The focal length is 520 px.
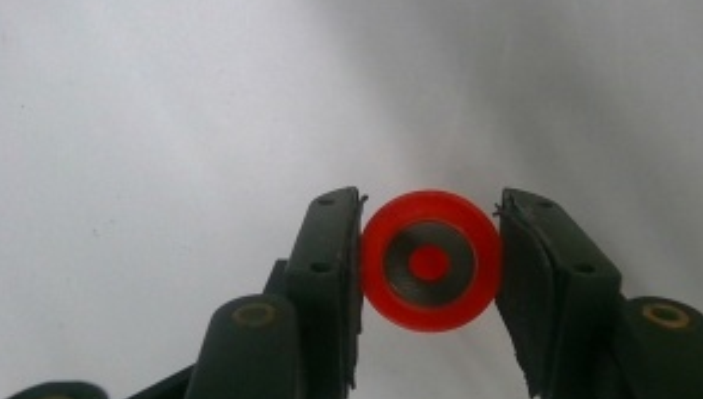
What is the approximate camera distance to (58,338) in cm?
16.4

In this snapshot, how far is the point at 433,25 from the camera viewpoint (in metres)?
0.156

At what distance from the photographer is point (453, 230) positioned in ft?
0.279

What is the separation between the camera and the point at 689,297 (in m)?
0.141

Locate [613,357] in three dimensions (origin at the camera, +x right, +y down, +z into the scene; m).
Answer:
(0.036, 0.022, 0.069)

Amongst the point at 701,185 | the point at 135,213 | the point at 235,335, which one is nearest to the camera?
the point at 235,335

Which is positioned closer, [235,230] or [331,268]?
[331,268]

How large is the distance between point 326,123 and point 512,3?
6.6cm

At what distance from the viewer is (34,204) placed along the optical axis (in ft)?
0.548

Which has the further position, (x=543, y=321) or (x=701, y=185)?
(x=701, y=185)

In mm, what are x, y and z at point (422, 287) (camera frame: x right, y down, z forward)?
(12, 15, 89)

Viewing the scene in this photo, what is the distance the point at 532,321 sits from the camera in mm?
83

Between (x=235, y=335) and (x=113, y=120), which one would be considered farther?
(x=113, y=120)

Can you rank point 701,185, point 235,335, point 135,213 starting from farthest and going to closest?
1. point 135,213
2. point 701,185
3. point 235,335

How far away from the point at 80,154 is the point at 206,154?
1.58 inches

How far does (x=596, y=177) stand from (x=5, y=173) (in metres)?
0.180

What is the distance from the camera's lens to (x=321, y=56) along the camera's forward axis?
0.159 m

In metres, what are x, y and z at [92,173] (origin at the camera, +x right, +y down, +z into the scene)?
(-0.079, -0.008, 0.166)

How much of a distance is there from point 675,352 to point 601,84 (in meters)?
0.107

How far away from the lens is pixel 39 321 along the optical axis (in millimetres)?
165

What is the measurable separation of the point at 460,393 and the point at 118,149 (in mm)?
127

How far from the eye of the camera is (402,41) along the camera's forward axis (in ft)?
0.513

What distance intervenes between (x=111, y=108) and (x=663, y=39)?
167 millimetres
